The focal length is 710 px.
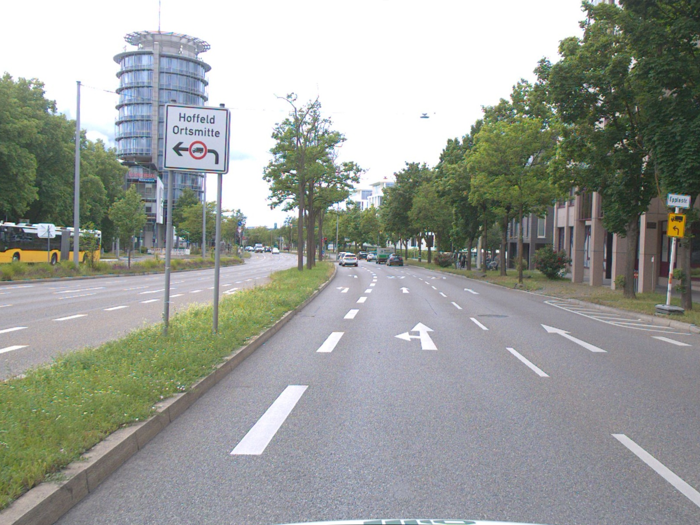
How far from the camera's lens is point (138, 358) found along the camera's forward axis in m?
8.74

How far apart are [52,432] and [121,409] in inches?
32.9

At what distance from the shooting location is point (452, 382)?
8789mm

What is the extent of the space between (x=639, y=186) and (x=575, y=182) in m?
4.71

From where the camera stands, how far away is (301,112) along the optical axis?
4451 centimetres

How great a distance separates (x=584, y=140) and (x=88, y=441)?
70.7 feet

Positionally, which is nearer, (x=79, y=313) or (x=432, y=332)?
(x=432, y=332)

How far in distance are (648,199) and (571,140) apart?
135 inches

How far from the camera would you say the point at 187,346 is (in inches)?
387

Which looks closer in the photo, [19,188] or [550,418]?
[550,418]

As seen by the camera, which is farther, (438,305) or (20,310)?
(438,305)

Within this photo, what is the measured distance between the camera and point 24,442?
16.1 ft

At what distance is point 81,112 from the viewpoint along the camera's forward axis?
141 feet

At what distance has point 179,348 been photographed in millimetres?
9128

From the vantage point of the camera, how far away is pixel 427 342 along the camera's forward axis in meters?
13.0

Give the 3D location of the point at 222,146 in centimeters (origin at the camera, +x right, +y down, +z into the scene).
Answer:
(-205, -178, 1151)

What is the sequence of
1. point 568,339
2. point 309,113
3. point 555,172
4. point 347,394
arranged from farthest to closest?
point 309,113, point 555,172, point 568,339, point 347,394

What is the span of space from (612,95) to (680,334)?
9.54 m

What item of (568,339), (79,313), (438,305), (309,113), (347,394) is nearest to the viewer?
(347,394)

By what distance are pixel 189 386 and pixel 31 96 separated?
6244 cm

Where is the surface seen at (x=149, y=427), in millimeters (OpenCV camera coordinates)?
(-1650, 1294, 5917)

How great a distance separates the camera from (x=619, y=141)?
78.6 feet

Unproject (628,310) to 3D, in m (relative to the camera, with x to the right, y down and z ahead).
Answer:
(7.68, 1.26, 19.14)
